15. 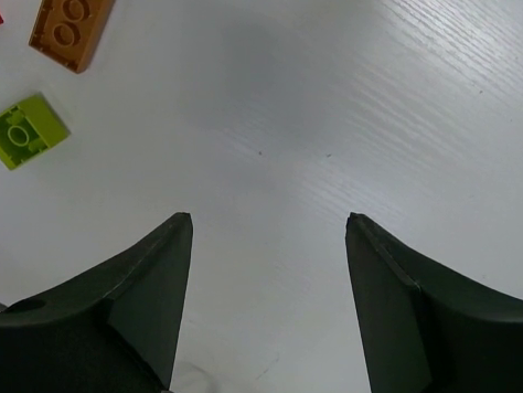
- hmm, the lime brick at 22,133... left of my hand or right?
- left
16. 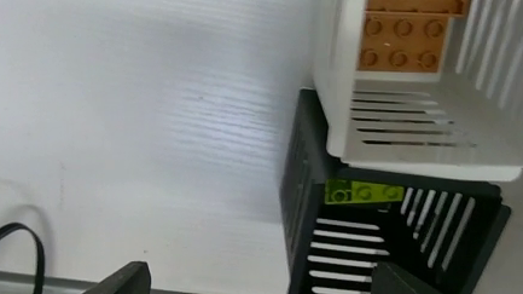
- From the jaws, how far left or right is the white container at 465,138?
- 3.5 inches right
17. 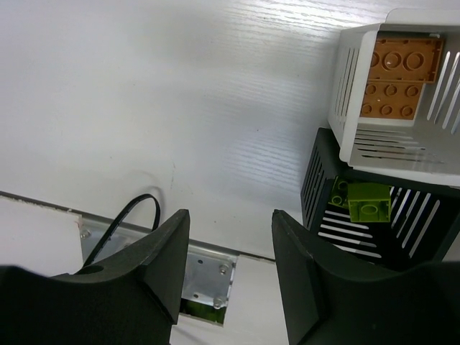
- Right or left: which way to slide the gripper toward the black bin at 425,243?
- right
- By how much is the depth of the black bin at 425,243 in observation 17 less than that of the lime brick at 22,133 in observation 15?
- 3.0 inches
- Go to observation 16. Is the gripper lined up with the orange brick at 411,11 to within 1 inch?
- no
